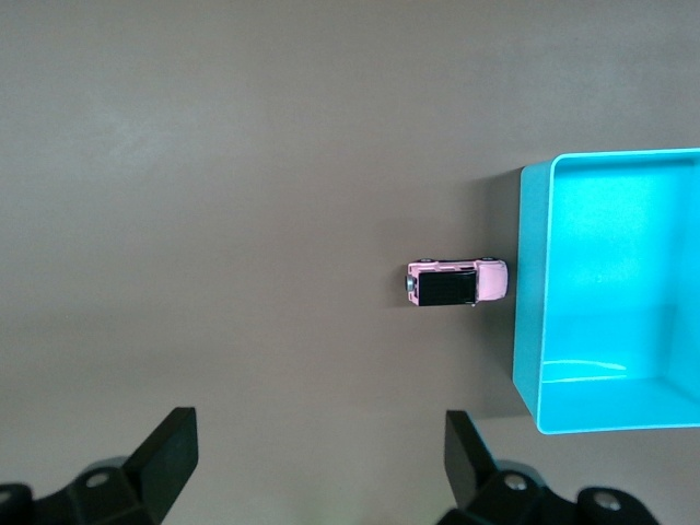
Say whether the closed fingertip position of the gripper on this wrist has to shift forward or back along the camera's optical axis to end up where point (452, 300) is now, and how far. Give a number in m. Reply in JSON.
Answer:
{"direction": "forward", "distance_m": 0.354}

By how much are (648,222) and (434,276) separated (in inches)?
11.65

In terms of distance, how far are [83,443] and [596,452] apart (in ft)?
2.441

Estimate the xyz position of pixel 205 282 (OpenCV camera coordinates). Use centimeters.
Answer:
(-19.3, 2.4, 55.2)

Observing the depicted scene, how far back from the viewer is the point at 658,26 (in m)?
0.499

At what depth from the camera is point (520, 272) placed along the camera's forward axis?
548 mm

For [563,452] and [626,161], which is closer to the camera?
[626,161]

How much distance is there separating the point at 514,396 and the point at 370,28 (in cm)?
51.8

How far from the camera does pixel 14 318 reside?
1.827ft

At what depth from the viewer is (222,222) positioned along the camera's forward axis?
536mm

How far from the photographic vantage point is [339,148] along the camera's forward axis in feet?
1.706

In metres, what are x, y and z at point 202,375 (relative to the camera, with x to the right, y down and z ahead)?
(-0.206, 0.153, 0.580)

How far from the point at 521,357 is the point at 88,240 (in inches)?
22.75

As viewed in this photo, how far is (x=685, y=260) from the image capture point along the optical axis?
55.3 centimetres

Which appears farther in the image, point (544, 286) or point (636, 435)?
point (636, 435)

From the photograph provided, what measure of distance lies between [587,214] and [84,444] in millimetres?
760

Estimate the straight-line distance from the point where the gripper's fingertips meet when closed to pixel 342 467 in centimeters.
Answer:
50.9

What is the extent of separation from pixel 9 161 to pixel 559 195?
687 mm

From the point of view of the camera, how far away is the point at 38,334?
562 mm

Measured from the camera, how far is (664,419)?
0.508m

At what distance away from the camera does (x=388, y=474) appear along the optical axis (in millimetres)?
619

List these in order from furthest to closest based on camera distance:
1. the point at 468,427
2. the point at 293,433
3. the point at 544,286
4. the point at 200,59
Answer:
the point at 293,433
the point at 200,59
the point at 544,286
the point at 468,427

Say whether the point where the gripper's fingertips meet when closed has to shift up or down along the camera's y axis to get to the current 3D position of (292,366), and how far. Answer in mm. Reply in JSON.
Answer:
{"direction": "down", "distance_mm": 81}

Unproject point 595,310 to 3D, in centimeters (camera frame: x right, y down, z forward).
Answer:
(32.9, 6.2, 57.0)

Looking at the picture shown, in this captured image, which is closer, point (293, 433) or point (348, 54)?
point (348, 54)

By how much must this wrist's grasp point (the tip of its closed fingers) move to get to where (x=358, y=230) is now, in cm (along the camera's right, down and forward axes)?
(1.8, -10.3, 37.9)

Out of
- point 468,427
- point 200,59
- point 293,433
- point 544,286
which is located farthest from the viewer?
point 293,433
